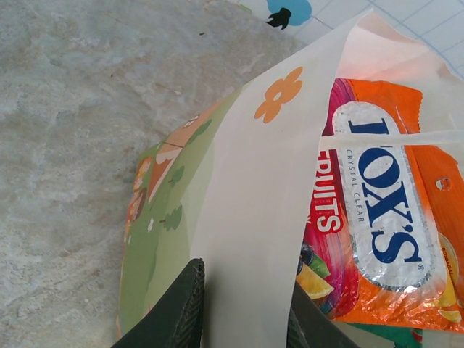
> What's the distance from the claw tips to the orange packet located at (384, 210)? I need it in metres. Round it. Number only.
0.08
